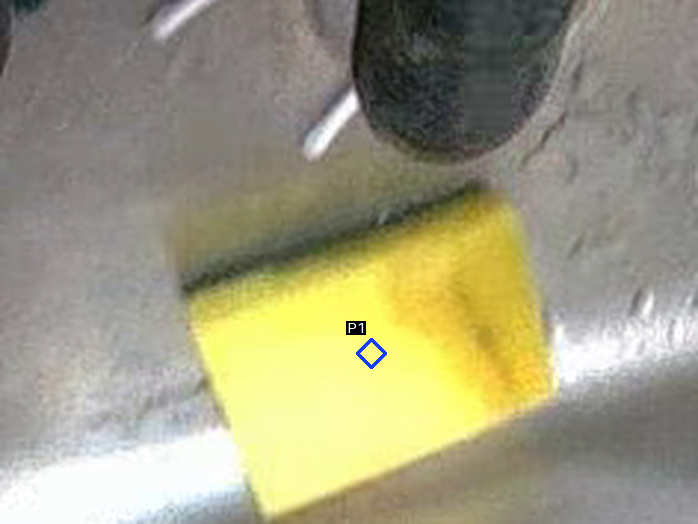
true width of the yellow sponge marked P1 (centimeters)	9.0
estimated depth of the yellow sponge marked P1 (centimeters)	30.8
